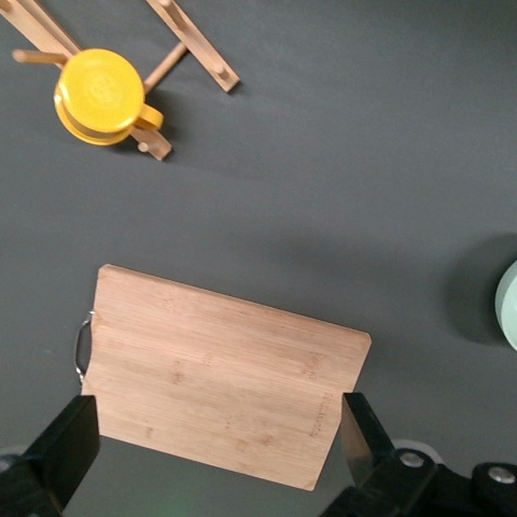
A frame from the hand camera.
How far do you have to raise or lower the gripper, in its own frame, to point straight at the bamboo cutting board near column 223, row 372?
down by 4.1 in
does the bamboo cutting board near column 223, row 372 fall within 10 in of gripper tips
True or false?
false
